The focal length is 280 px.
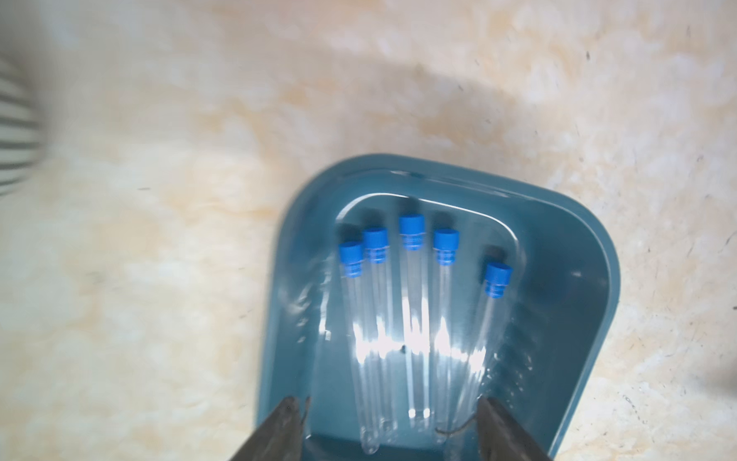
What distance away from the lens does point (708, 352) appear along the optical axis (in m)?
0.19

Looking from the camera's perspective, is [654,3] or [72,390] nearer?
[654,3]

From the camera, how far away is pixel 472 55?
0.16m

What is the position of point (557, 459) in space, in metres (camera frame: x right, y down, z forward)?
(0.159, 0.179, 0.215)

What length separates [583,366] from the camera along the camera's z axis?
0.419ft

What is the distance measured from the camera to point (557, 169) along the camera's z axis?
17.3 centimetres

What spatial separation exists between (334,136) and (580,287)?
0.510 feet

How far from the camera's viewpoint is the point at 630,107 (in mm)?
164

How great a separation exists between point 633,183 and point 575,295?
9.3 cm

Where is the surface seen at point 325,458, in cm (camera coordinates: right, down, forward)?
(-3.5, 17.3, 21.6)

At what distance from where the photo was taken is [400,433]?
0.21 meters

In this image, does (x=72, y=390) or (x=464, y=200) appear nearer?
(x=464, y=200)

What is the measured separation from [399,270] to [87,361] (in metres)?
0.24

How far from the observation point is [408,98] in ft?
0.56

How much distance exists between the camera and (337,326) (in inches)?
7.60

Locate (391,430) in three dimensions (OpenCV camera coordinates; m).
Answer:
(0.018, 0.148, 0.210)

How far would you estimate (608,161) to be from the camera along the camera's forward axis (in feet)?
0.56

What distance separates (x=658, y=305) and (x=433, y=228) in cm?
17.2

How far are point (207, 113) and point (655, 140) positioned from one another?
27.3cm

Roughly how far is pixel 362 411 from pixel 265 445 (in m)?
0.16

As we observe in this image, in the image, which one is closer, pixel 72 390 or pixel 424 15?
pixel 424 15
